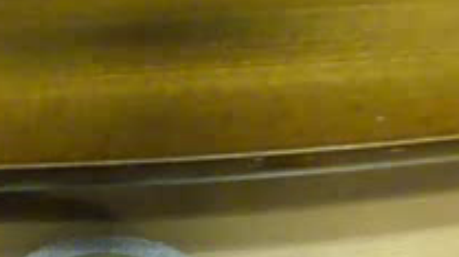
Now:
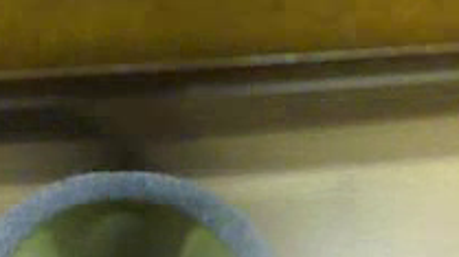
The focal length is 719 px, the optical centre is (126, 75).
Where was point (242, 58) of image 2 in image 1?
[206, 153]
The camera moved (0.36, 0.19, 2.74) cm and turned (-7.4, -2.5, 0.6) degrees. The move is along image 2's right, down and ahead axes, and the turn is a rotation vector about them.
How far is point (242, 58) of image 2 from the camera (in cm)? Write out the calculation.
Match in image 1: (206, 153)
Lens distortion: too large to triangulate
Depth: about 9.0 cm
